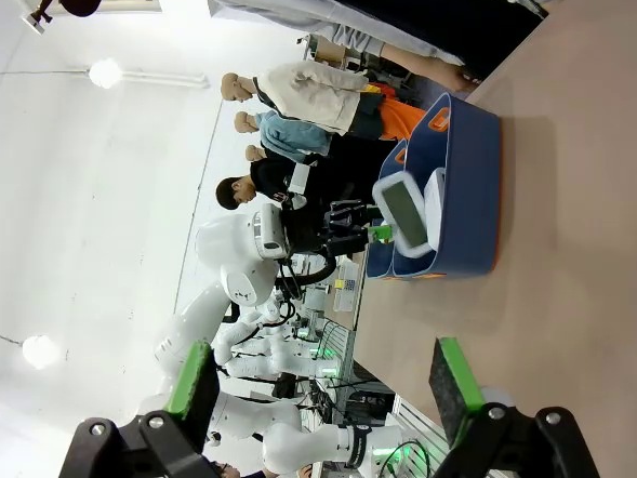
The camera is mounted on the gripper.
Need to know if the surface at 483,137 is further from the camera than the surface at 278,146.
No.
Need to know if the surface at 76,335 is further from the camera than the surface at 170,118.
No.
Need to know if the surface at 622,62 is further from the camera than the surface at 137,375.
No.
